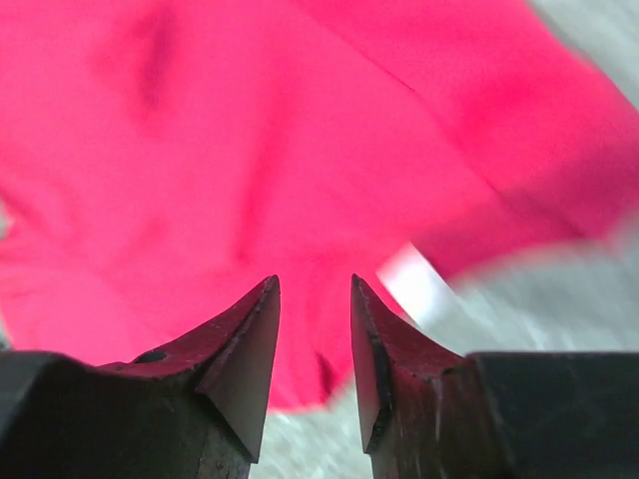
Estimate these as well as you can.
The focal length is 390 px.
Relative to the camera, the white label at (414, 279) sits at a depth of 20.6 cm.
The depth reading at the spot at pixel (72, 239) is 28.2 cm.
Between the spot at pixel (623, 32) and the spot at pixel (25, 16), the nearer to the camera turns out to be the spot at pixel (623, 32).
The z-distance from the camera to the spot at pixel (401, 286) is 20.9 cm.
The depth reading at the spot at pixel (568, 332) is 20.0 cm.
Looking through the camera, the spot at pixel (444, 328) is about 22.1 cm away.
